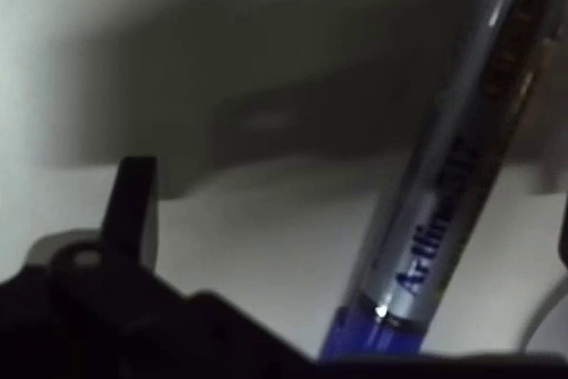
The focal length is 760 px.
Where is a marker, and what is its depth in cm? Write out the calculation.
Position in the image: (429, 210)
Opposite edges: (425, 127), (500, 162)
Size in pixels = √((500 - 425)² + (162 - 127)²) = 83 px
Real size ≈ 1.7 cm
Distance from the camera = focal length · real size / size in pixels = 760 · 1.7 / 83 = 15.6 cm
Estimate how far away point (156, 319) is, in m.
0.094
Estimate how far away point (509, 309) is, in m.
0.189
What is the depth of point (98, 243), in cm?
11.9
